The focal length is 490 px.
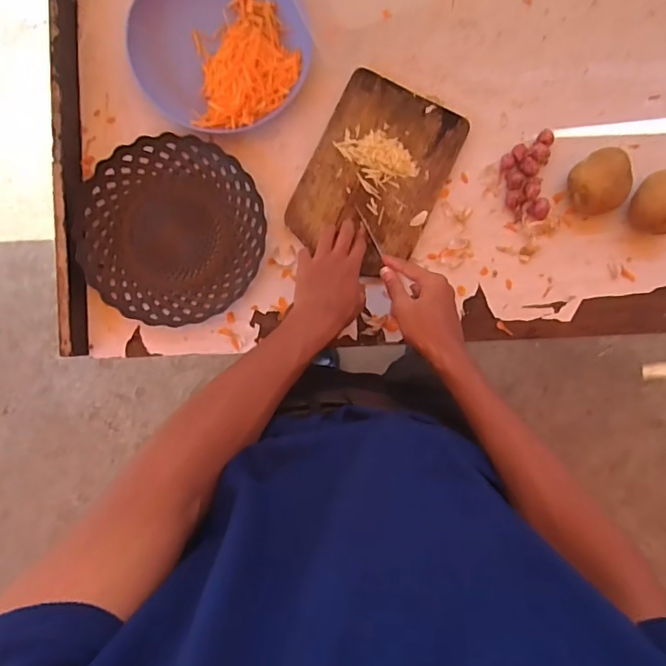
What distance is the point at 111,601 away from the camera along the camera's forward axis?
215 mm

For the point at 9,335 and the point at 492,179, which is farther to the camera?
the point at 9,335

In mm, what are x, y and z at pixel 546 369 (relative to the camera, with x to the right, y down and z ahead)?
(601, 102, 1376)

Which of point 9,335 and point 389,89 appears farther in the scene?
point 9,335

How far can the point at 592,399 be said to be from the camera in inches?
54.11

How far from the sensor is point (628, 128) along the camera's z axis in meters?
0.646

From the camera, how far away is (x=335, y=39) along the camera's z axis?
24.26 inches

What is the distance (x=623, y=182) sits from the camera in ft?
1.963

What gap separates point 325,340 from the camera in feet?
1.577

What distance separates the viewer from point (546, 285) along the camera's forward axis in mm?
639

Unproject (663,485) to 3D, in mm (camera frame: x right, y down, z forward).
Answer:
(944, 435, 1394)

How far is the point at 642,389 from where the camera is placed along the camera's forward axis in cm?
137.3

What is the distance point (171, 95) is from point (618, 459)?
4.665 feet

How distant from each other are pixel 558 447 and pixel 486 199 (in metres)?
1.010

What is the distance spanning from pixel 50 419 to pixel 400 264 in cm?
121.7

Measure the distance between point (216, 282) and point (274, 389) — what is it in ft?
0.878

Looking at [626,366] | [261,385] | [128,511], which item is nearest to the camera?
[128,511]

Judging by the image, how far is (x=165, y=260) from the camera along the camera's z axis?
63.7 centimetres

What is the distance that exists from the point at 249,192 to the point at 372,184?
6.19 inches

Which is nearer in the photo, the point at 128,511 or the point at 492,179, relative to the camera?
the point at 128,511

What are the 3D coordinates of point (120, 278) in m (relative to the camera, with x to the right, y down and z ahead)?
(-0.272, -0.070, 0.624)

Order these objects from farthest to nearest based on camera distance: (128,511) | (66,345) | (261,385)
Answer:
(66,345), (261,385), (128,511)

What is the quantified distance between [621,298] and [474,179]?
249 mm
